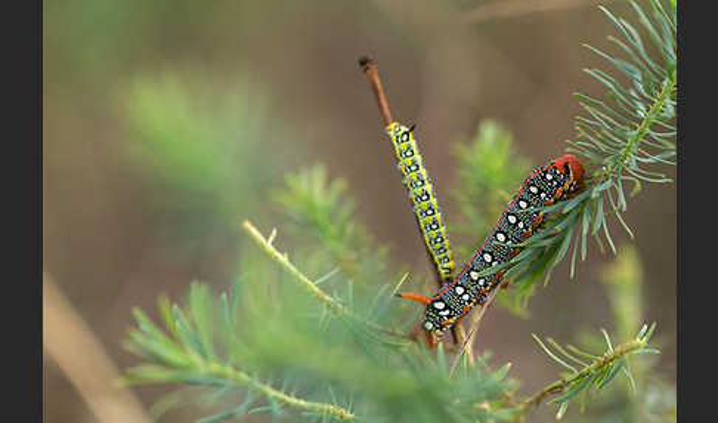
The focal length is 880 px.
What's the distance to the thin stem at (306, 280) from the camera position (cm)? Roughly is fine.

about 24 cm

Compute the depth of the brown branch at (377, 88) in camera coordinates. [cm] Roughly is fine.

about 27 cm

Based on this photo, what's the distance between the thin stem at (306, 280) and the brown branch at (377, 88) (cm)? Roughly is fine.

about 7 cm

